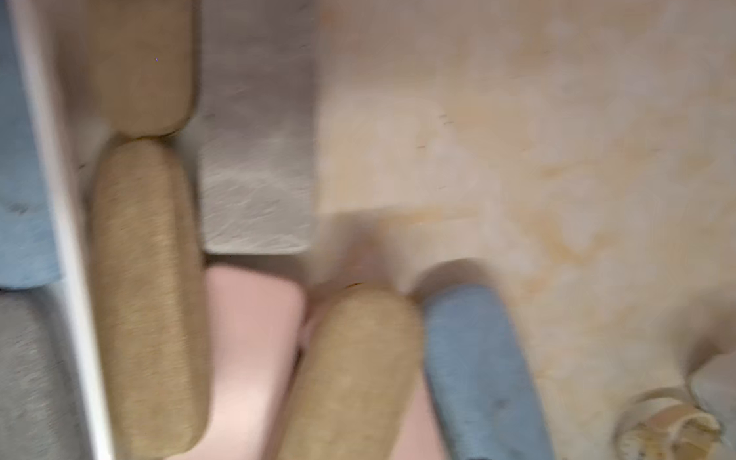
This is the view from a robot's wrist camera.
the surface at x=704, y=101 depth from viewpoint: 36.5 centimetres
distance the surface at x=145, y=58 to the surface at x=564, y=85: 27.0 centimetres
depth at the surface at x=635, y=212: 35.5 centimetres
